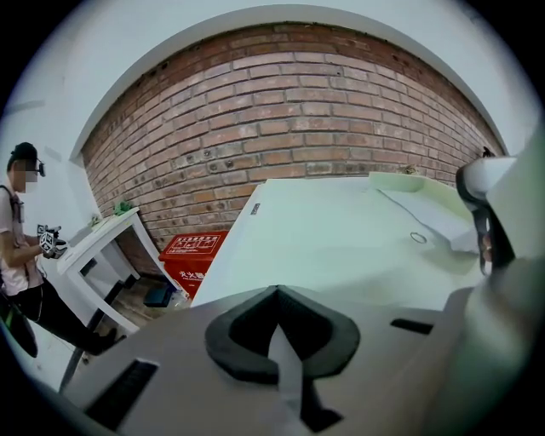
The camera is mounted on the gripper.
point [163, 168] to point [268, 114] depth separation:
8.8 cm
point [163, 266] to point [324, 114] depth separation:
26.9 cm
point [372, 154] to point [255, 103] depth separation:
6.5 cm
